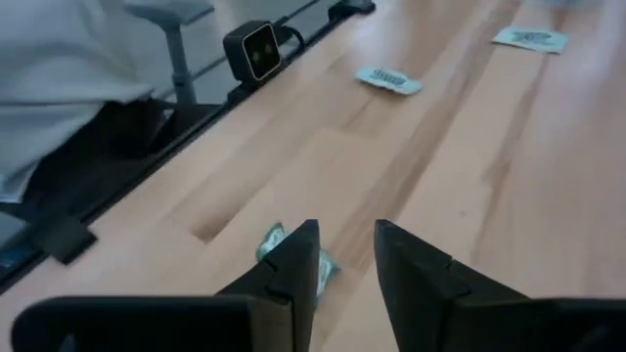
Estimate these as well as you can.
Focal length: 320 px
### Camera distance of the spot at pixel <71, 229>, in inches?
8.5 in.

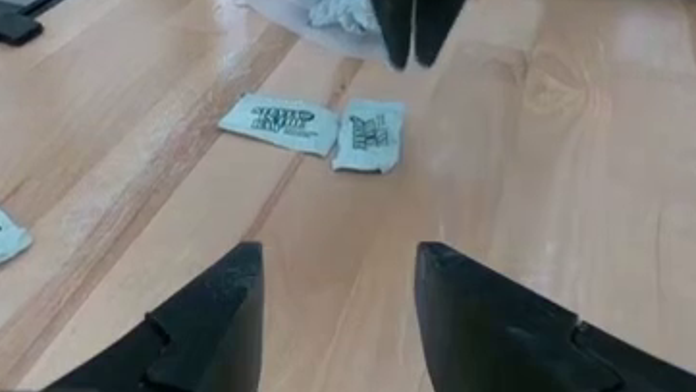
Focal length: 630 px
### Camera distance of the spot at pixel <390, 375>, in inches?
8.8 in.

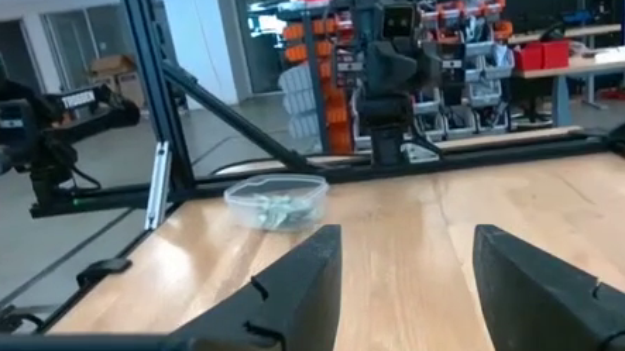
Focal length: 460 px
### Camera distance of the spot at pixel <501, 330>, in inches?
3.4 in.

